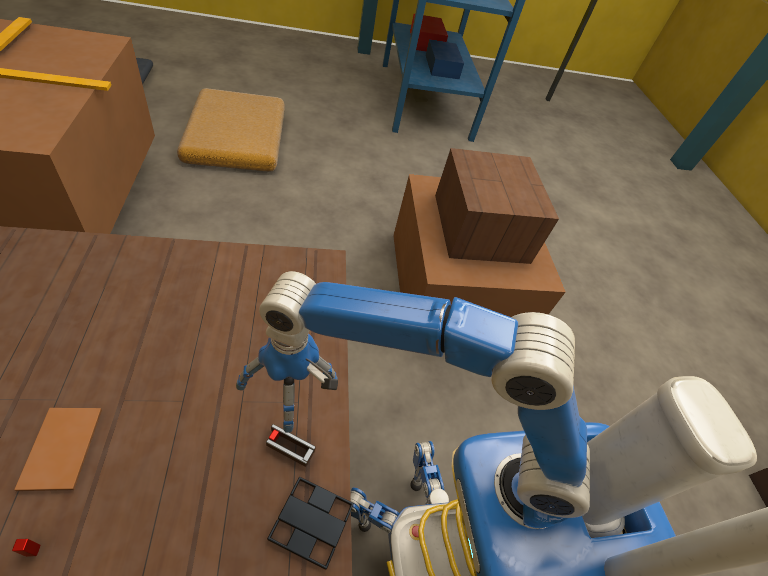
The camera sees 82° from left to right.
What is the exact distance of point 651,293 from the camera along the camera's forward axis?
2767 millimetres

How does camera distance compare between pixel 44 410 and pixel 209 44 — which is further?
pixel 209 44

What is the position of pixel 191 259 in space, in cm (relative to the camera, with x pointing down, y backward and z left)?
(-8.9, -138.4, 59.8)

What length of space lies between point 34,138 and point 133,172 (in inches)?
28.35

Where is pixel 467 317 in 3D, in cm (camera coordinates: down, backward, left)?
(3.7, -56.4, -10.6)

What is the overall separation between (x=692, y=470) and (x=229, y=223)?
2390mm

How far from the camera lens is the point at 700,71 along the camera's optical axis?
4.11m

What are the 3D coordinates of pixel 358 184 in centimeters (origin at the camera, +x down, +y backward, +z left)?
(-68.8, -295.9, 16.9)

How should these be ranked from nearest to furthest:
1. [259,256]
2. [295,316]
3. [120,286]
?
[295,316], [120,286], [259,256]

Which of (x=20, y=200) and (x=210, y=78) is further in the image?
(x=210, y=78)

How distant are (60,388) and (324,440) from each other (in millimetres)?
645

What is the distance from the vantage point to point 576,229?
305.4 centimetres

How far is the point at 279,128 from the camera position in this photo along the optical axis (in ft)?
9.98

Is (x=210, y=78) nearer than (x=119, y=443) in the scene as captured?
No

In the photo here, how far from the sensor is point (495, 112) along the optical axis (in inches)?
155.15

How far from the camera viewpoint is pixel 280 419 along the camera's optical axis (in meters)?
1.11

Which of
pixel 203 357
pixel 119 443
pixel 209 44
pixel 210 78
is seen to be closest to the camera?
pixel 119 443

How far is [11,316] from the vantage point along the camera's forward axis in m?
1.16

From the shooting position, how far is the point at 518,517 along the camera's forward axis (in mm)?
816

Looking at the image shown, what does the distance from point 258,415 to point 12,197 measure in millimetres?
1434

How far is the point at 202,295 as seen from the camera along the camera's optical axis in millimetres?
1307

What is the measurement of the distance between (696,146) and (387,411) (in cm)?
353.0

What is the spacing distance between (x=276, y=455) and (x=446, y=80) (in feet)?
10.05
